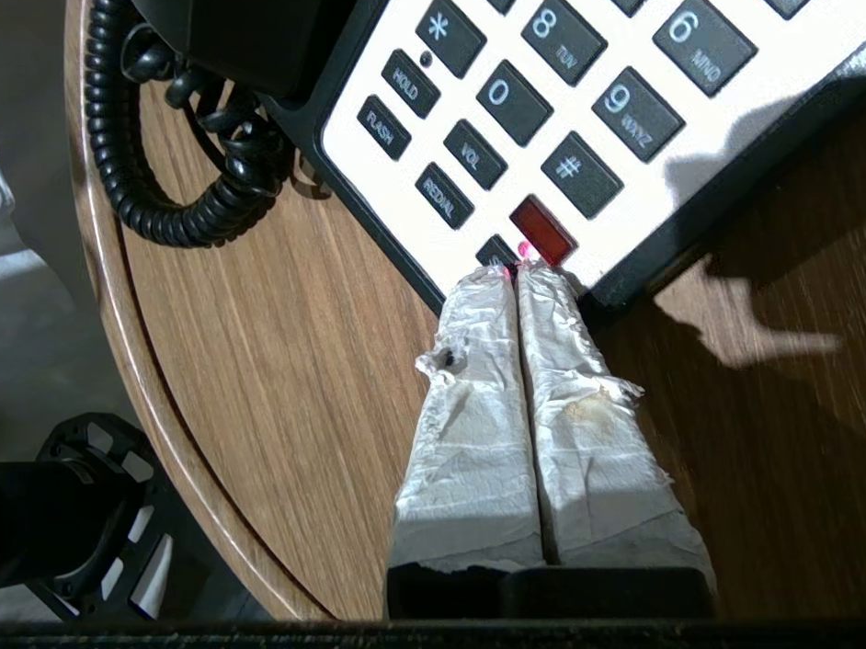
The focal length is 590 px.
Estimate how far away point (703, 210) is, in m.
0.105
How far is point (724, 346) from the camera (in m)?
0.146
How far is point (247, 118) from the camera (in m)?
0.161
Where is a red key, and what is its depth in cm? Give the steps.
Pixel: (544, 229)
Edges: (519, 204), (566, 258)
Apparent size = sqrt((566 - 519)**2 + (258 - 204)**2) = 72 px
Real size ~ 1.5 cm
Distance = focal length * real size / apparent size = 590 * 1.5 / 72 = 12.3 cm
